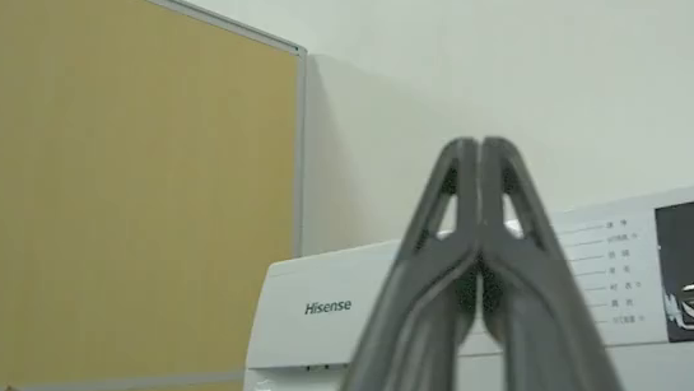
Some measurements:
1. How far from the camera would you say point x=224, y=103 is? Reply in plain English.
The camera is separated from point x=224, y=103 by 52.2 in.
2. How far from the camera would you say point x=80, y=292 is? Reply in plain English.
The camera is separated from point x=80, y=292 by 43.2 in.
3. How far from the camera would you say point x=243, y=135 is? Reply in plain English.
The camera is separated from point x=243, y=135 by 53.1 in.
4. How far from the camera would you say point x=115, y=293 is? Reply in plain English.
The camera is separated from point x=115, y=293 by 44.5 in.
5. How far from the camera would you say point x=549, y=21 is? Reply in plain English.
The camera is separated from point x=549, y=21 by 40.1 in.
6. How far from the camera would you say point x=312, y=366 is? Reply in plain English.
The camera is separated from point x=312, y=366 by 22.6 in.
